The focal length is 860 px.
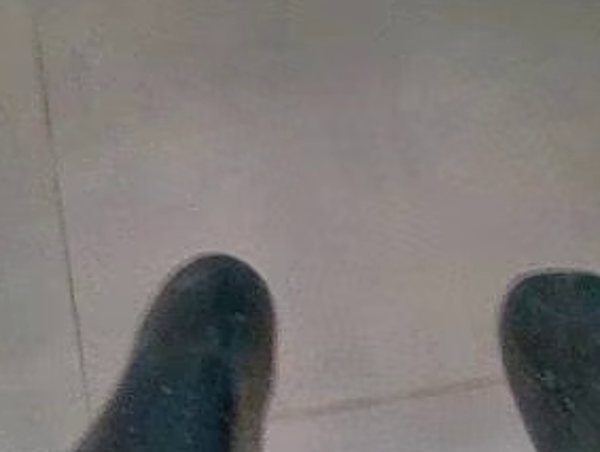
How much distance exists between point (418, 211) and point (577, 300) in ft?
1.877

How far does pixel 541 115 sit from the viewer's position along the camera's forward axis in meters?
0.654

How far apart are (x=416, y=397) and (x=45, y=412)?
0.294 m

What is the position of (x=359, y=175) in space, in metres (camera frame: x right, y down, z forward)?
(0.046, -0.038, 0.667)

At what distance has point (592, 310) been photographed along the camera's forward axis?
83mm

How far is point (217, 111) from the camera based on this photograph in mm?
695

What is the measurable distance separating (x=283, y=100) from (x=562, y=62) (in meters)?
0.216

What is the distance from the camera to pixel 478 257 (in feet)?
2.109

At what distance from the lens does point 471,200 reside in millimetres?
651

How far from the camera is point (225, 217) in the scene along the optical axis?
679 mm

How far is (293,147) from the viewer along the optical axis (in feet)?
2.230

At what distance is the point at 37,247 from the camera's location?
701mm

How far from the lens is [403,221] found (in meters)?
0.656

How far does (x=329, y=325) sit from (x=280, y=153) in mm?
140

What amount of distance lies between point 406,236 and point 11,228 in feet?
1.056

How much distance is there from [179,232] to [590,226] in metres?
0.315

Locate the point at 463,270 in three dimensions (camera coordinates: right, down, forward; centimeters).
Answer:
(12.2, 3.4, 64.3)

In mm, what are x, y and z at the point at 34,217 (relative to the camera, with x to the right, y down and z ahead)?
(-217, -6, 706)
